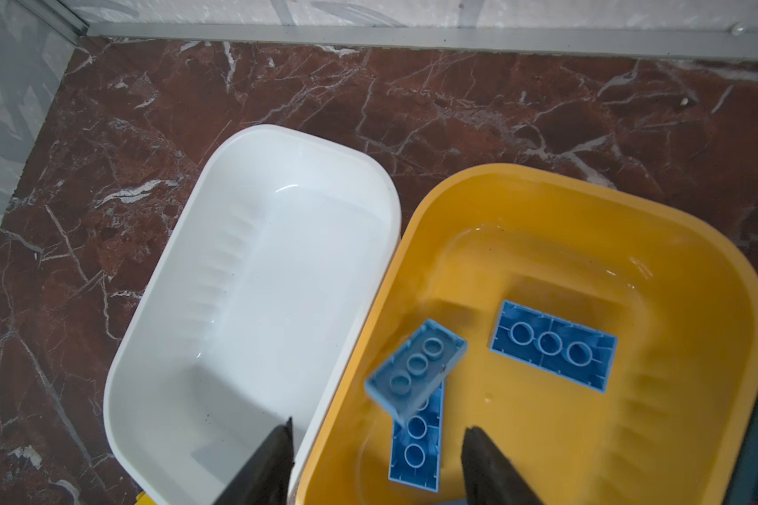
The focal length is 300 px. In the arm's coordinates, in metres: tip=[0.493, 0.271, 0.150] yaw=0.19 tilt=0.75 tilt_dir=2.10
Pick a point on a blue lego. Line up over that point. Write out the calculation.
Blue lego: pixel (566, 348)
Spot straight below the gripper: (414, 395)
Offset right in the image ~ 0.088 m
Offset up in the image ~ 0.024 m
Image right, in the arm's axes = (cos(yaw), sin(yaw)) = (cos(0.19), sin(0.19)) = (0.982, 0.189)
Image up, in the arm's axes = (-sin(yaw), cos(yaw)) = (-0.189, 0.982)
Move = offset right * image right + offset up * image up = 0.088 * (0.982, 0.189) + 0.024 * (-0.189, 0.982) = (0.082, 0.040) m
New position = tip + move = (0.493, 0.271) + (0.082, 0.040) = (0.575, 0.311) m
Length of the move = sqrt(0.082**2 + 0.040**2) = 0.091 m
Lined up before the move (within 0.02 m)? 0.091 >= 0.02, so no
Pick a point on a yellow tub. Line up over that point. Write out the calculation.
Yellow tub: pixel (625, 458)
Spot straight below the gripper: (414, 395)
Offset right in the image ~ 0.112 m
Offset up in the image ~ -0.032 m
Image right, in the arm's axes = (cos(yaw), sin(yaw)) = (cos(0.19), sin(0.19)) = (0.982, 0.189)
Image up, in the arm's axes = (-sin(yaw), cos(yaw)) = (-0.189, 0.982)
Move = offset right * image right + offset up * image up = 0.112 * (0.982, 0.189) + (-0.032) * (-0.189, 0.982) = (0.116, -0.010) m
New position = tip + move = (0.493, 0.271) + (0.116, -0.010) = (0.609, 0.261) m
Length of the move = sqrt(0.116**2 + (-0.010)**2) = 0.116 m
Lined up before the move (within 0.02 m)? 0.116 >= 0.02, so no
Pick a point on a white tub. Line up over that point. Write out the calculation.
White tub: pixel (240, 337)
Spot straight below the gripper: (414, 395)
Offset right in the image ~ -0.161 m
Offset up in the image ~ 0.034 m
Image right, in the arm's axes = (cos(yaw), sin(yaw)) = (cos(0.19), sin(0.19)) = (0.982, 0.189)
Image up, in the arm's axes = (-sin(yaw), cos(yaw)) = (-0.189, 0.982)
Move = offset right * image right + offset up * image up = -0.161 * (0.982, 0.189) + 0.034 * (-0.189, 0.982) = (-0.165, 0.003) m
New position = tip + move = (0.493, 0.271) + (-0.165, 0.003) = (0.328, 0.274) m
Length of the move = sqrt((-0.165)**2 + 0.003**2) = 0.165 m
Lined up before the move (within 0.02 m)? 0.165 >= 0.02, so no
